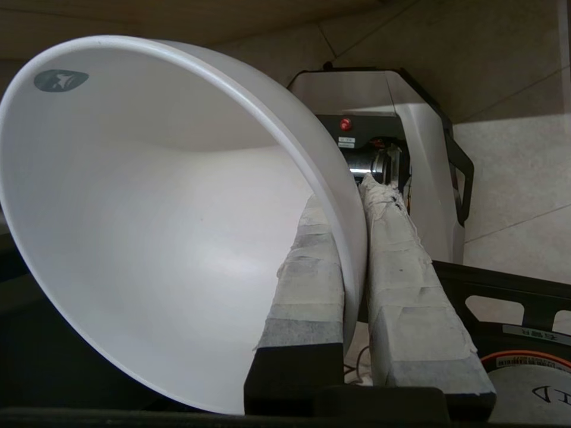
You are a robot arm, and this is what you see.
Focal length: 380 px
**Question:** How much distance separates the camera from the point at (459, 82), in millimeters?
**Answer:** Estimated at 940 millimeters.

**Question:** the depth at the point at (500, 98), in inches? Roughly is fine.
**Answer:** The camera is 36 inches from the point at (500, 98).

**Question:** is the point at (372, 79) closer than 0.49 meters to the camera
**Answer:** no

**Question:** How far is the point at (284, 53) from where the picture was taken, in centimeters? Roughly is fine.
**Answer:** Roughly 113 centimeters from the viewpoint.

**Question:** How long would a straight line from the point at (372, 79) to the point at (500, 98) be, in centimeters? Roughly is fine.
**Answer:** Somewhere around 36 centimeters.

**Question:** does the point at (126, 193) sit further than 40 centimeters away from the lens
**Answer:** no

